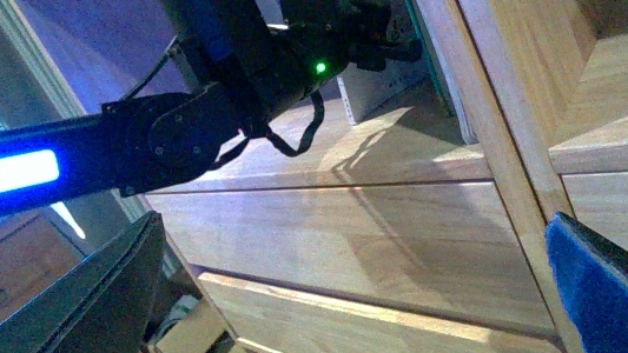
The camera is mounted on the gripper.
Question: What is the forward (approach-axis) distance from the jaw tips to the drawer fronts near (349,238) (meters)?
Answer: 0.249

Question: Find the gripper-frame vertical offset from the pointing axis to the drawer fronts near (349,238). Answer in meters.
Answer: 0.241 down

